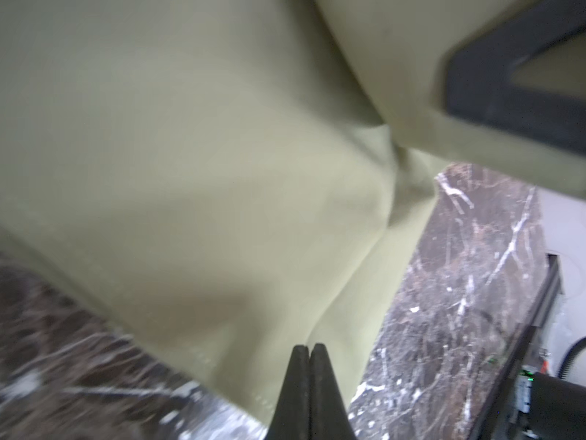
Tell me how far into the scene the spot at [416, 369] sits, measured from the camera. Tell me briefly.
=> The spot at [416, 369] lies at roughly 18.6 cm from the camera.
Along the viewing direction, how far away is the spot at [508, 69]? Tell me briefly.
=> The spot at [508, 69] lies at roughly 6.0 cm from the camera.
What's the range from the camera to the spot at [370, 382]? Tell me briefly.
=> The estimated depth of the spot at [370, 382] from the camera is 15.8 cm.
